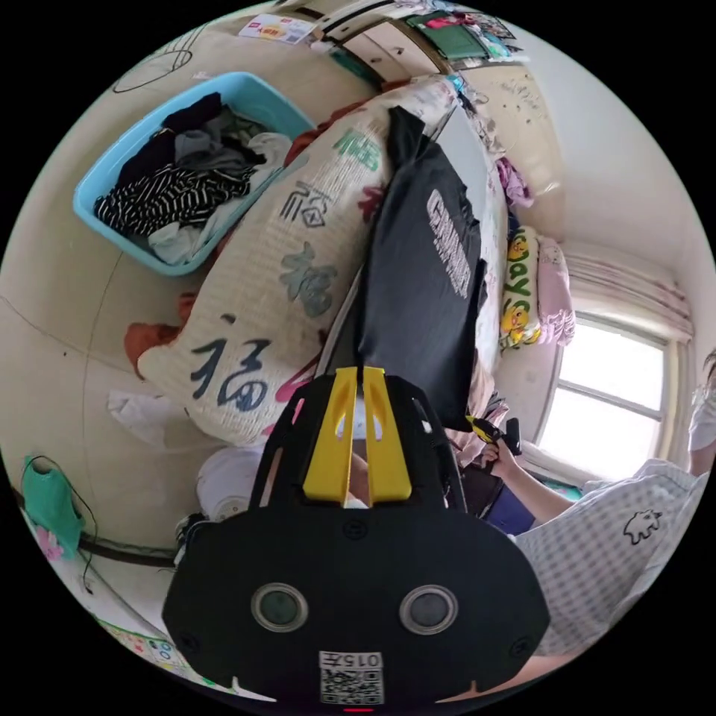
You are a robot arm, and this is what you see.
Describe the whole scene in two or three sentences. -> A fisheye view shows a cluttered room where a black gripper with yellow fingers is held over a piece of dark fabric, next to a pale cover printed with large characters. A tub of clothes sits on the floor to the left, and a bright window is on the right. A person in light checked clothing is partly visible at the lower right, with a hand on another yellow and black tool.
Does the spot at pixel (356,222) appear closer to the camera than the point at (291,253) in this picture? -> no
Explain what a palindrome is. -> A palindrome is a word or phrase that reads the same forwards and backwards, such as "level".
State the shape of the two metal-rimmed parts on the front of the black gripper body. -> Round, like circles.
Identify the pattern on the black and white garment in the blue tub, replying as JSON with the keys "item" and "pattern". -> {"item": "black and white garment", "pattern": "stripes"}
